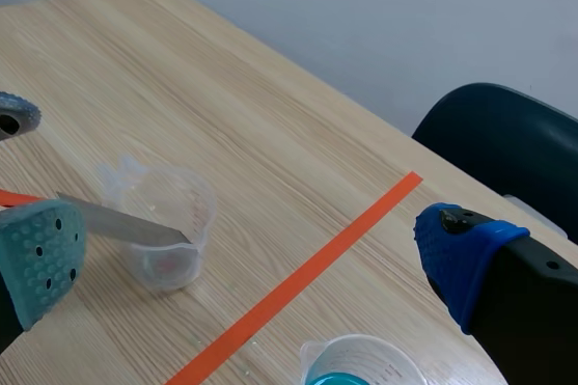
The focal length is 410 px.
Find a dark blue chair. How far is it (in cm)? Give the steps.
Pixel: (532, 153)
Edges: (516, 197), (569, 116)
Size in the image = √((569 − 516)² + (197 − 116)²) = 97 px
Actual size ≈ 13.2 cm
Distance from the camera = focal length × actual size / size in the image = 410 × 13.2 / 97 = 55.8 cm
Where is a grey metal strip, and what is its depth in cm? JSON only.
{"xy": [122, 224], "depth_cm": 32.1}
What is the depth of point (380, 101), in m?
1.118
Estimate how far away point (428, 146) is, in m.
0.648
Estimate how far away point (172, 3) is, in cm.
76.2
